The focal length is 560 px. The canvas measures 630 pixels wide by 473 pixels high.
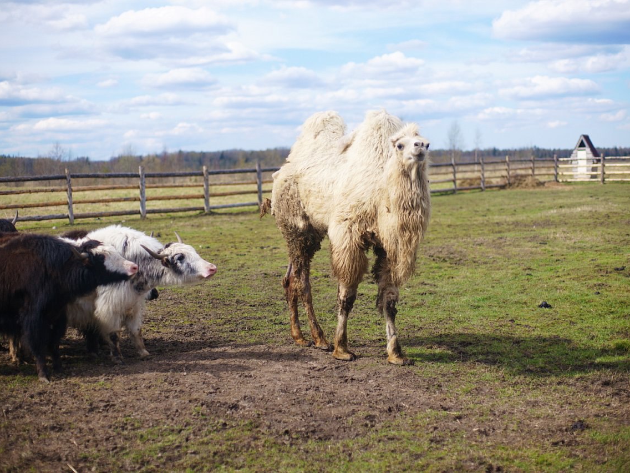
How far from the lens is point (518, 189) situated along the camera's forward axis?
103 feet

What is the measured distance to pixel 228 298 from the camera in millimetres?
9029

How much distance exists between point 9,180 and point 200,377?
15774mm

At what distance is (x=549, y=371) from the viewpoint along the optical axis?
18.4 feet

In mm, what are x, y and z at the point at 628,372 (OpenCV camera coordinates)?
(3069, 1334, 5480)

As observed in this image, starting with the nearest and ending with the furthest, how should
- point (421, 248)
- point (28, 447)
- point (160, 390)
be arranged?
point (28, 447) < point (160, 390) < point (421, 248)

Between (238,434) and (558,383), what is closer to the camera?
(238,434)

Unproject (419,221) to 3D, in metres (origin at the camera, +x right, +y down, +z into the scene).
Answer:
(1.06, -0.15, 5.68)

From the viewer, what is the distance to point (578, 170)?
42.1m

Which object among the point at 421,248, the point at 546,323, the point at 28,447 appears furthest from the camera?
the point at 421,248

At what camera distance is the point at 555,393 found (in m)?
5.07

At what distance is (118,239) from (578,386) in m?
5.07

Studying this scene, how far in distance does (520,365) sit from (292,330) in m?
2.66

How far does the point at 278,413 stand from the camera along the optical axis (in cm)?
465

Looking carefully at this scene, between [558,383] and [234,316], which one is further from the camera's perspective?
[234,316]

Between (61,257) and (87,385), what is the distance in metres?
1.30

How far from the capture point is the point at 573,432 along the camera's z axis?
14.0 ft

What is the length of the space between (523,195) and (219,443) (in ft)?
83.8

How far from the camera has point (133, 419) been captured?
4.49 metres

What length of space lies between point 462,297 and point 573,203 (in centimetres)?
1549

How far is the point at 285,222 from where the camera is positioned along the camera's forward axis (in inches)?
281

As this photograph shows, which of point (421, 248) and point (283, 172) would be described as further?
point (421, 248)

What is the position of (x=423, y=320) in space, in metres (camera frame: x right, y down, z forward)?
(1.49, 1.14, 7.66)
